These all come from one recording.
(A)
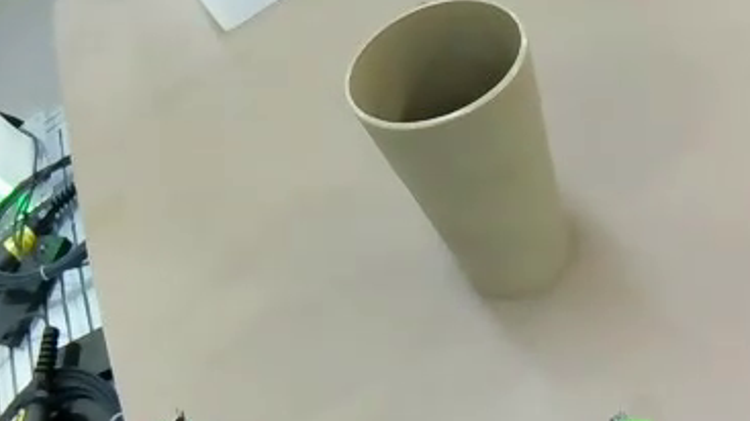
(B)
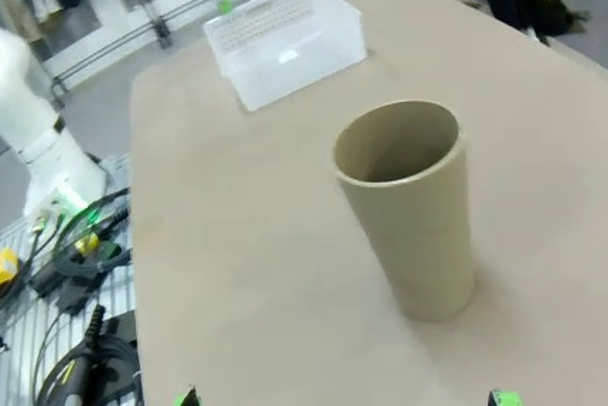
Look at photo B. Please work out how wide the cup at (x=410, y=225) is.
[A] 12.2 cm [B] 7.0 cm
B
